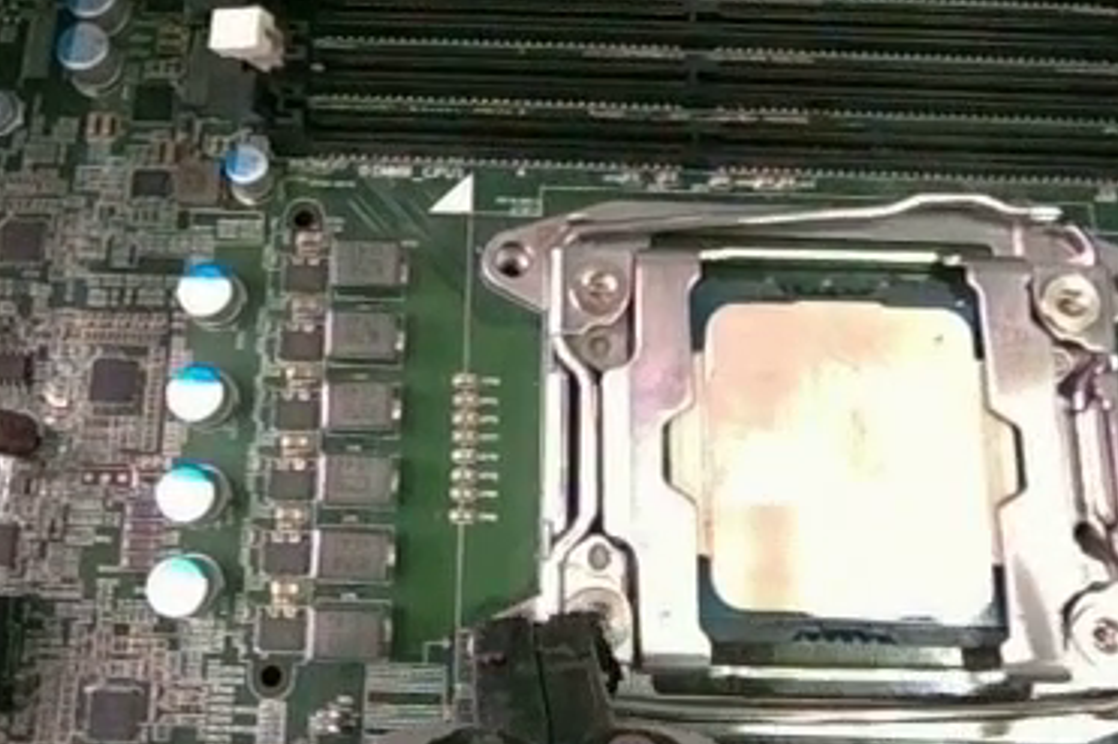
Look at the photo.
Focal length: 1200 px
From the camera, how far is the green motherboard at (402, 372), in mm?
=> 177 mm
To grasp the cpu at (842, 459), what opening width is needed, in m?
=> 0.045 m
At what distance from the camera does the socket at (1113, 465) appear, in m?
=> 0.168 m
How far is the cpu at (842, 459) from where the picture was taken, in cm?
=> 16.6 cm
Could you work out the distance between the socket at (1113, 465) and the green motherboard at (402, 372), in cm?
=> 10.2 cm
